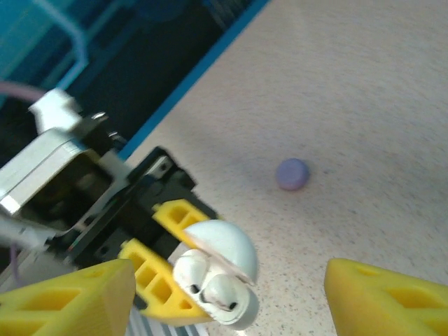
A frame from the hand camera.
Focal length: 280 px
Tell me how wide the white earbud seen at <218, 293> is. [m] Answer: ~0.015 meters
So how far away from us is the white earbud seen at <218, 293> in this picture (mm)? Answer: ~122 millimeters
